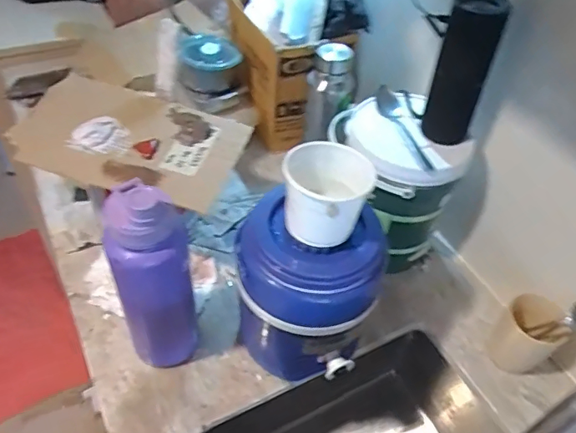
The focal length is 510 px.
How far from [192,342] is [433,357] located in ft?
1.559

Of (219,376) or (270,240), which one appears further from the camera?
(219,376)

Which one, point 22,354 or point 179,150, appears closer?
point 179,150

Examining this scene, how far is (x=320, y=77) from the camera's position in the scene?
2.579 ft

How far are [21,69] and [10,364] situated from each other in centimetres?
94.1

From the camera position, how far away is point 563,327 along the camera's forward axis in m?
0.662

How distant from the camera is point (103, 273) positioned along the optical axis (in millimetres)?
739

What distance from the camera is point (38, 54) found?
41.45 inches

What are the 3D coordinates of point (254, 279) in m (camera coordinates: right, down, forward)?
(-0.038, 0.070, 0.567)

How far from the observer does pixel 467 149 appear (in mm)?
689

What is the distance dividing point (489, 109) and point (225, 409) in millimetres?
533

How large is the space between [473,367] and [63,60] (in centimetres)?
93.9

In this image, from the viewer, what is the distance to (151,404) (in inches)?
25.17

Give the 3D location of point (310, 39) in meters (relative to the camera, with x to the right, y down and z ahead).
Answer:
(0.038, -0.300, 0.861)

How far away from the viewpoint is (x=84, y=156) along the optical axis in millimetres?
630

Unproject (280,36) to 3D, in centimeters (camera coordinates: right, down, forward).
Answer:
(-1.4, -30.8, 86.9)

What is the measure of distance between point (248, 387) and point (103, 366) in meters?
0.191

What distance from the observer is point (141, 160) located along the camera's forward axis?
0.640m

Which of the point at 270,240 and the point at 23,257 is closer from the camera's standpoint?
the point at 270,240

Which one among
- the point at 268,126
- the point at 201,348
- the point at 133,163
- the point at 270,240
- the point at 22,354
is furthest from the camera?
the point at 22,354

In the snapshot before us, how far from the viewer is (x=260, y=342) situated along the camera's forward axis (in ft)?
2.253

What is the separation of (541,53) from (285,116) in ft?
1.391

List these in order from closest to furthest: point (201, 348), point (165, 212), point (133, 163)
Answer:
1. point (165, 212)
2. point (133, 163)
3. point (201, 348)
